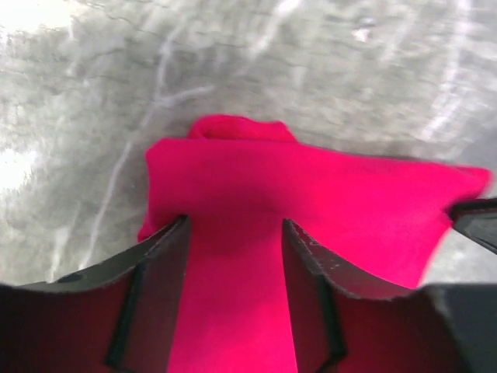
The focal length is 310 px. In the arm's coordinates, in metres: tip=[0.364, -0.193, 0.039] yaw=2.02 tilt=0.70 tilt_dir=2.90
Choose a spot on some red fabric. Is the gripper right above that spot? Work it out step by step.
Red fabric: pixel (375, 210)
Going straight down, the gripper lands at: (225, 215)
Error right in the picture ~ 0.101 m
Error up in the picture ~ -0.013 m
Picture right, in the arm's axes = (cos(yaw), sin(yaw)) = (cos(2.02), sin(2.02)) = (-0.434, 0.901)
Picture up, in the arm's axes = (-sin(yaw), cos(yaw)) = (-0.901, -0.434)
Move = error right * picture right + error up * picture up = 0.101 * (-0.434, 0.901) + (-0.013) * (-0.901, -0.434) = (-0.032, 0.097) m
Goal = tip + move = (0.364, -0.193) + (-0.032, 0.097) = (0.332, -0.096) m
Length of the move = sqrt((-0.032)**2 + 0.097**2) = 0.102 m
Lined up (within 0.02 m)? 0.102 >= 0.02, so no
